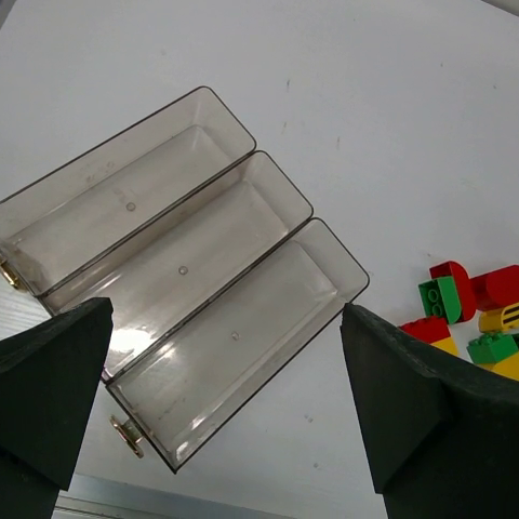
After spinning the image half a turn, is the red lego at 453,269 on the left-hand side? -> yes
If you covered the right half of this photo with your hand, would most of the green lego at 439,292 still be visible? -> no
